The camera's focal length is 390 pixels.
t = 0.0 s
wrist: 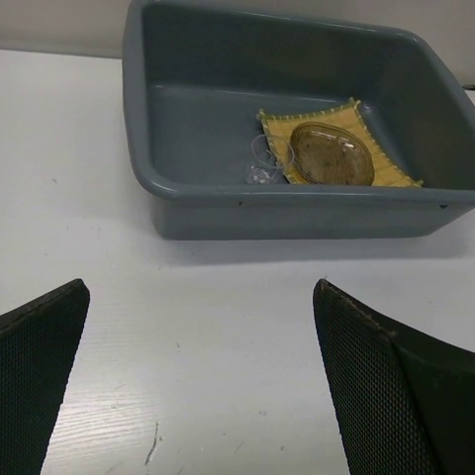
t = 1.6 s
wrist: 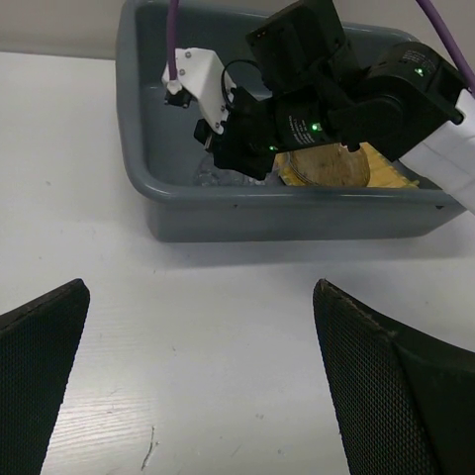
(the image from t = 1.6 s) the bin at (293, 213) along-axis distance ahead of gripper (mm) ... 244
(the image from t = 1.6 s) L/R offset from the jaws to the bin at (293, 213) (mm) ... 100 to the right
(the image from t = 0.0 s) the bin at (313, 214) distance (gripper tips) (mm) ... 365
